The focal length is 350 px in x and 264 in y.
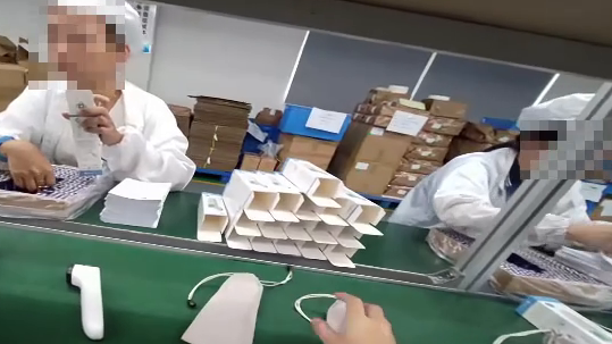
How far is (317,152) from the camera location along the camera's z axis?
137.13 inches

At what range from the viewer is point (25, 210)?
528mm

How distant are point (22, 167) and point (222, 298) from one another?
20.59 inches

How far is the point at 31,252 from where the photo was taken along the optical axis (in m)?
0.438

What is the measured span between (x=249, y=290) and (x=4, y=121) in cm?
80.2

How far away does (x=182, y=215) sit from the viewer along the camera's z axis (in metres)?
0.860

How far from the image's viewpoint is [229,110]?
3.411 meters

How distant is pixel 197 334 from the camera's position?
0.353 m

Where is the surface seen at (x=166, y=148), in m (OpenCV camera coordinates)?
(-0.347, -0.085, 0.860)

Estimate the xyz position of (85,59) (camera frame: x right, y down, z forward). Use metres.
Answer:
(-0.520, -0.362, 0.809)

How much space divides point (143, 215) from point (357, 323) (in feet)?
1.484

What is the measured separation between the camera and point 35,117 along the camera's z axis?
0.786 m

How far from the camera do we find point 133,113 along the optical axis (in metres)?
0.867

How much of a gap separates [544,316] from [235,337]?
1.787ft

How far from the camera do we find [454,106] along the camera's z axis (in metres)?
3.907

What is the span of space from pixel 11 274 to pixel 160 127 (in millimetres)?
610

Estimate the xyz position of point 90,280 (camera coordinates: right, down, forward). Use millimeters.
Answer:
(-272, 181, 381)
